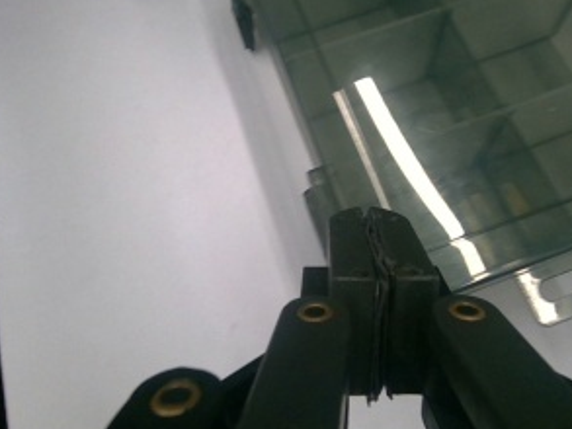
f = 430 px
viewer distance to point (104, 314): 6.9 inches
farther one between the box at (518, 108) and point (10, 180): Point (10, 180)
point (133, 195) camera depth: 7.6 inches
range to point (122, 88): 8.5 inches
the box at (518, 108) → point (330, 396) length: 4.9 inches
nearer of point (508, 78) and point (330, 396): Point (330, 396)
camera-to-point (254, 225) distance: 7.1 inches
